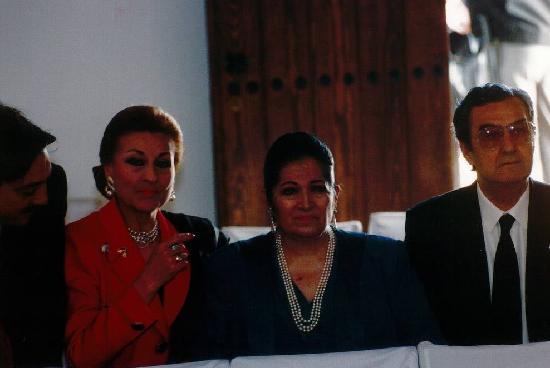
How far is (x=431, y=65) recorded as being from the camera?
3.54m

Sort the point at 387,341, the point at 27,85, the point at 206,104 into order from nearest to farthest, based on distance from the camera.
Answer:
the point at 387,341 < the point at 27,85 < the point at 206,104

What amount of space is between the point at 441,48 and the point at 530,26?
21.0 inches

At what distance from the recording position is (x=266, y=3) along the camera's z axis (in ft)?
11.8

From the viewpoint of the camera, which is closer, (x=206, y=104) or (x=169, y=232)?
(x=169, y=232)

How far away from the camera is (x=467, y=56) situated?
12.1 ft

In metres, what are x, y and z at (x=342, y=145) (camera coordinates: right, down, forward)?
(0.34, -0.19, 3.60)

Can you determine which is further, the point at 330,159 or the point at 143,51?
the point at 143,51

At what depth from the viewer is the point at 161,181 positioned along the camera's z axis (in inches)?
81.6

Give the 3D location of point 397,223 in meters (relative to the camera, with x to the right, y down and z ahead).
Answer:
(0.45, 0.15, 2.59)

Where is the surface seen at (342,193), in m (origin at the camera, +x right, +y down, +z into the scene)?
(0.35, 0.05, 3.61)

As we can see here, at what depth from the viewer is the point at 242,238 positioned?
2.62 meters

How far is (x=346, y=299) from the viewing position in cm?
193

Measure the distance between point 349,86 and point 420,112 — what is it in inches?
15.1

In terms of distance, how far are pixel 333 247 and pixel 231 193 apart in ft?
5.45

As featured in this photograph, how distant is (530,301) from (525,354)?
1.92 feet

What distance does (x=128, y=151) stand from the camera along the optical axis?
2070mm

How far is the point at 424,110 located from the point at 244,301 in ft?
6.42

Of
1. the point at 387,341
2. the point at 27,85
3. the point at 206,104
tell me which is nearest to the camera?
the point at 387,341

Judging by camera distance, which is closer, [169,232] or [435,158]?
[169,232]

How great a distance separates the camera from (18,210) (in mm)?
2022

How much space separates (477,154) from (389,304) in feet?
1.90

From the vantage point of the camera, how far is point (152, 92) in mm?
3623
